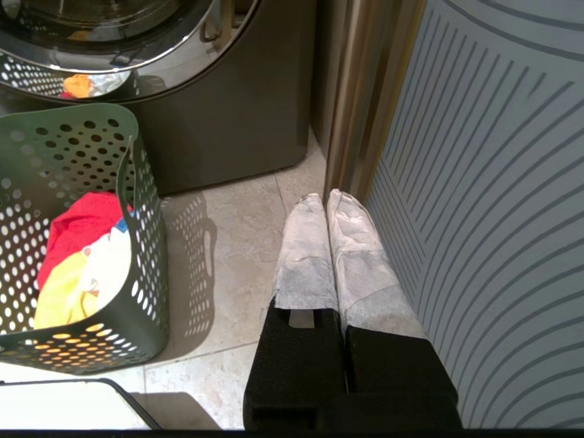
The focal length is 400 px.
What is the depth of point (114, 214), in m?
0.76
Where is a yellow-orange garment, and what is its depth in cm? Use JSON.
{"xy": [65, 303], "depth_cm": 67.2}
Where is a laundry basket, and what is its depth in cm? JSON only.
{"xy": [41, 157], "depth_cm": 69.4}
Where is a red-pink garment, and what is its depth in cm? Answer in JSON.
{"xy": [87, 221], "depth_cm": 76.0}
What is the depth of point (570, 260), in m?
0.20
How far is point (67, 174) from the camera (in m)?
0.74
